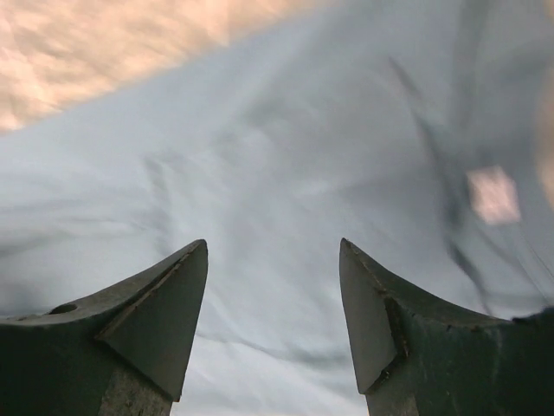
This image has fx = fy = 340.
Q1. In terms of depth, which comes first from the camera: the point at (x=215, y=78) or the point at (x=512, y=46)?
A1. the point at (x=512, y=46)

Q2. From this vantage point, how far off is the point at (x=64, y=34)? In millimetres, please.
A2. 254 mm

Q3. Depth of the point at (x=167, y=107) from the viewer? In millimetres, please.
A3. 245 mm

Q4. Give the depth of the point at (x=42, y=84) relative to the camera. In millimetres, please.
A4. 268 mm

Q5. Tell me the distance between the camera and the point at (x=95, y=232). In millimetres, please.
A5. 284 mm

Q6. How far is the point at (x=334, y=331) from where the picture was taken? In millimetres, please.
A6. 254 mm

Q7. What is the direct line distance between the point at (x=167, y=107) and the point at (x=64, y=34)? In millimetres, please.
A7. 101 mm

